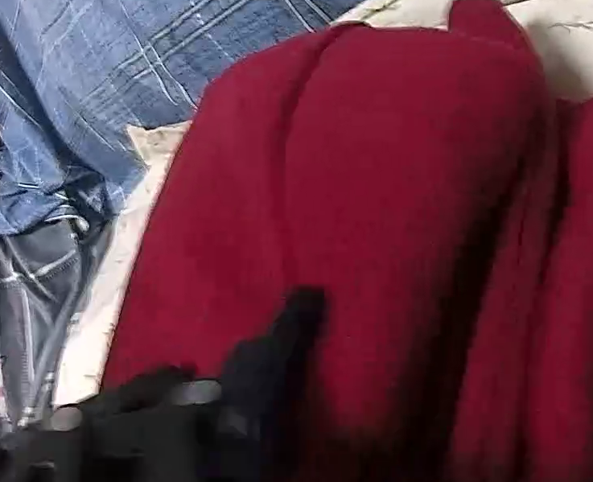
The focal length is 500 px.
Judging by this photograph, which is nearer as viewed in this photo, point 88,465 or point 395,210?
point 88,465

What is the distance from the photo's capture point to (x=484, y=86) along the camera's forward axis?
0.109m

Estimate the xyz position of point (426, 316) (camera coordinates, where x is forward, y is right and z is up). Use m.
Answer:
(0.096, 0.025, -0.015)

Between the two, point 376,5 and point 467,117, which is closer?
point 467,117

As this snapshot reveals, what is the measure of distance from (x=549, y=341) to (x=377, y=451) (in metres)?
0.040

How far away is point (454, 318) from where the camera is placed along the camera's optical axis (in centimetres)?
9.8

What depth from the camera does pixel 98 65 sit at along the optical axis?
0.408 m

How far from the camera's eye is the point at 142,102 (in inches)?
15.99

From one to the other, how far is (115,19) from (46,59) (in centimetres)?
15.3

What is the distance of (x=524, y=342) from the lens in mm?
91

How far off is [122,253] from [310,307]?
0.356m

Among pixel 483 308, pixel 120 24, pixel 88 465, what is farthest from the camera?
pixel 120 24

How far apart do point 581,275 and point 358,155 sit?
0.060m

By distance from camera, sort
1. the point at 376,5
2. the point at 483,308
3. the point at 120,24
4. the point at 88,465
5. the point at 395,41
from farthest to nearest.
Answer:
the point at 120,24 > the point at 376,5 > the point at 395,41 > the point at 483,308 > the point at 88,465

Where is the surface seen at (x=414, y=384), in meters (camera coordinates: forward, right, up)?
(0.093, 0.022, -0.029)

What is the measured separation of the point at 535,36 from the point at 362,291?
146 millimetres

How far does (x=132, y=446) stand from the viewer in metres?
0.078

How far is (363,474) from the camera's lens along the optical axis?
0.286 ft

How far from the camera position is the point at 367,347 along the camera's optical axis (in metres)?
0.096

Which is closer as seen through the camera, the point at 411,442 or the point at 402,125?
the point at 411,442

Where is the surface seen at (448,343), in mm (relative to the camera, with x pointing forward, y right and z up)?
(96, 30, -22)

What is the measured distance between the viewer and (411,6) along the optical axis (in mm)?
226

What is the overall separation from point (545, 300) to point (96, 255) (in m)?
0.475
